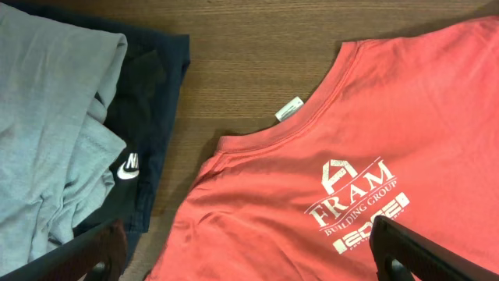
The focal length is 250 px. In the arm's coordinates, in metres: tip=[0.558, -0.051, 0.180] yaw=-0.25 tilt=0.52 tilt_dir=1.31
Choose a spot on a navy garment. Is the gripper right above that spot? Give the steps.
Navy garment: pixel (143, 108)
Where the gripper would land: (247, 181)
Offset right in the image ≈ -0.100 m
Offset up in the image ≈ 0.072 m
Image right, in the arm's axes = (cos(yaw), sin(yaw)) = (cos(-0.25), sin(-0.25)) = (0.969, -0.247)
Image up, in the arm's axes = (-sin(yaw), cos(yaw)) = (0.247, 0.969)
Move = offset right × image right + offset up × image up = -0.100 × (0.969, -0.247) + 0.072 × (0.247, 0.969) = (-0.079, 0.094) m
Target = tip + move = (0.558, -0.051) + (-0.079, 0.094) = (0.479, 0.043) m
Distance to move = √((-0.079)² + 0.094²) = 0.123 m
Lined up (within 0.02 m)? 0.123 ≥ 0.02, so no
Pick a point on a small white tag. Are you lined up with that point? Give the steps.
Small white tag: pixel (290, 108)
Where the gripper would land: (247, 181)
Offset right in the image ≈ 0.047 m
Offset up in the image ≈ 0.081 m
Image right, in the arm's axes = (cos(yaw), sin(yaw)) = (cos(-0.25), sin(-0.25)) = (0.969, -0.247)
Image up, in the arm's axes = (-sin(yaw), cos(yaw)) = (0.247, 0.969)
Move = offset right × image right + offset up × image up = 0.047 × (0.969, -0.247) + 0.081 × (0.247, 0.969) = (0.066, 0.067) m
Target = tip + move = (0.558, -0.051) + (0.066, 0.067) = (0.624, 0.016) m
Distance to move = √(0.066² + 0.067²) = 0.094 m
Lined up (within 0.02 m)? 0.094 ≥ 0.02, so no
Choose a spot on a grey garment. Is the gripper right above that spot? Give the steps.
Grey garment: pixel (61, 58)
Where the gripper would land: (247, 181)
Offset right in the image ≈ -0.147 m
Offset up in the image ≈ 0.101 m
Image right, in the arm's axes = (cos(yaw), sin(yaw)) = (cos(-0.25), sin(-0.25)) = (0.969, -0.247)
Image up, in the arm's axes = (-sin(yaw), cos(yaw)) = (0.247, 0.969)
Move = offset right × image right + offset up × image up = -0.147 × (0.969, -0.247) + 0.101 × (0.247, 0.969) = (-0.117, 0.134) m
Target = tip + move = (0.558, -0.051) + (-0.117, 0.134) = (0.441, 0.083) m
Distance to move = √((-0.117)² + 0.134²) = 0.178 m
Lined up (within 0.02 m)? 0.178 ≥ 0.02, so no
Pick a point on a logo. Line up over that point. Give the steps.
Logo: pixel (125, 175)
Where the gripper would land: (247, 181)
Offset right in the image ≈ -0.114 m
Offset up in the image ≈ 0.008 m
Image right, in the arm's axes = (cos(yaw), sin(yaw)) = (cos(-0.25), sin(-0.25)) = (0.969, -0.247)
Image up, in the arm's axes = (-sin(yaw), cos(yaw)) = (0.247, 0.969)
Move = offset right × image right + offset up × image up = -0.114 × (0.969, -0.247) + 0.008 × (0.247, 0.969) = (-0.108, 0.036) m
Target = tip + move = (0.558, -0.051) + (-0.108, 0.036) = (0.450, -0.015) m
Distance to move = √((-0.108)² + 0.036²) = 0.114 m
Already lined up (within 0.02 m)? 0.114 ≥ 0.02, so no
